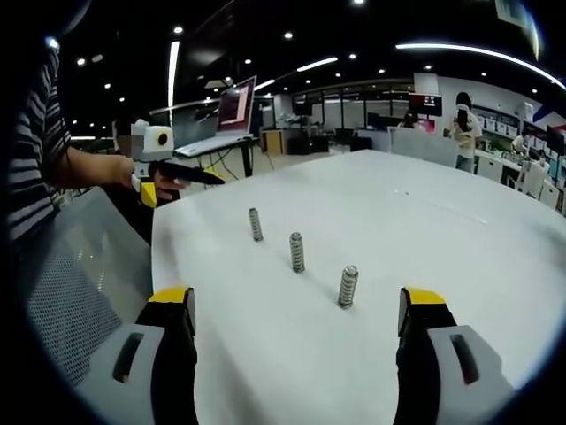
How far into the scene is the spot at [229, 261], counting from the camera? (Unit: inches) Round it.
11 inches
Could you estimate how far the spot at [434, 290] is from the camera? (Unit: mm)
170 millimetres
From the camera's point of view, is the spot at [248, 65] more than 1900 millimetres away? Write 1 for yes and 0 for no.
1
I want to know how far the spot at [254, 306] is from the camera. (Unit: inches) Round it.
8 inches
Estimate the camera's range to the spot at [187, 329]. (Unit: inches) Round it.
3 inches
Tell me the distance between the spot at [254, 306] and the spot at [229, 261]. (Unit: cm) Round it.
10 centimetres
